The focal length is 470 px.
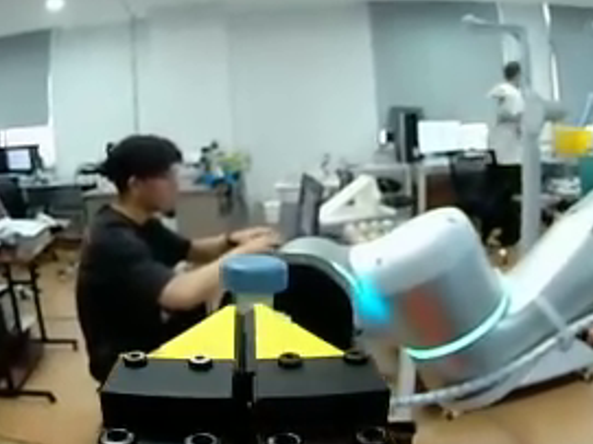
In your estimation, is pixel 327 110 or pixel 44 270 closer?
pixel 44 270

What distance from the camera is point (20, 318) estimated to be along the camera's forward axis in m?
2.528

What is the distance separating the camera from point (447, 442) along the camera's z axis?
1573 millimetres

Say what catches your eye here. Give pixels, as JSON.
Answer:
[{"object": "blue button", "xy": [252, 274]}]

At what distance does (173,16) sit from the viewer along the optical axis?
179.78 inches

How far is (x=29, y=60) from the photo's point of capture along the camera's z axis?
4.545m

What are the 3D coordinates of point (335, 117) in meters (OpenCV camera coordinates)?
(0.437, -1.125, 4.944)

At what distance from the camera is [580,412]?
156.0 centimetres

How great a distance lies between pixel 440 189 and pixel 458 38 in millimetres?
1788

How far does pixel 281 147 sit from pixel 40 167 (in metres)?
2.753

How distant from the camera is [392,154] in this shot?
4966 mm

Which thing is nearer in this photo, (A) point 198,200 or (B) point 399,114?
(A) point 198,200

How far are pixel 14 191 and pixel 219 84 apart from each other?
2.454 m

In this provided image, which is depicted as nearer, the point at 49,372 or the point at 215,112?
the point at 49,372

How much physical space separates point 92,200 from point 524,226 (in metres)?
3.057

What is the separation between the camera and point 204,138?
483.7 centimetres

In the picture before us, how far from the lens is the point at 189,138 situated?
4.824 m

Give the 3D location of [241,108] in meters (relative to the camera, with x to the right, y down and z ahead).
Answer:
(-0.579, -1.211, 4.836)
